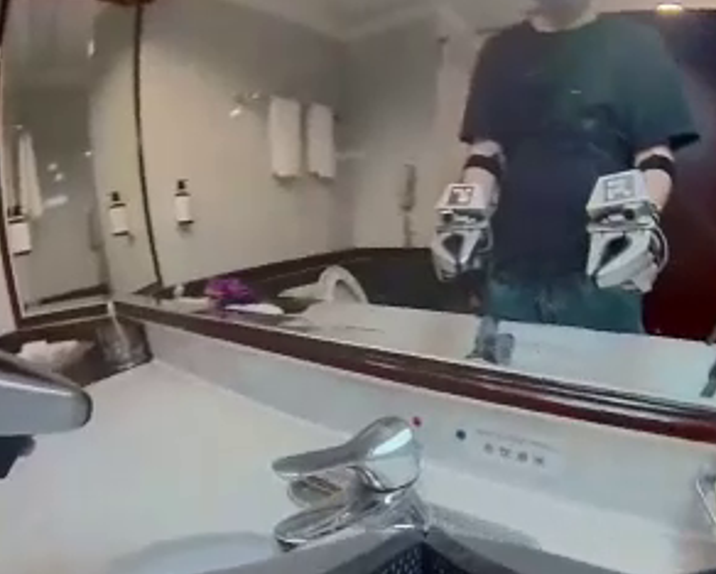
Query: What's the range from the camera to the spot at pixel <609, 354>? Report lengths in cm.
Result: 58.8 cm
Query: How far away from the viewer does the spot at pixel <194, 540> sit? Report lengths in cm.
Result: 30.4 cm
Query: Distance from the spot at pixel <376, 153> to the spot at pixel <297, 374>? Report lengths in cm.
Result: 168.1 cm
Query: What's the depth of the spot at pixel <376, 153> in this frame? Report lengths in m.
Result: 1.945 m
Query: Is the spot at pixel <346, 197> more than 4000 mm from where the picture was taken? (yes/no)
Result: No
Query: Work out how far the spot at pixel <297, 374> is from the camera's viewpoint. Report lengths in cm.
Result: 48.8 cm
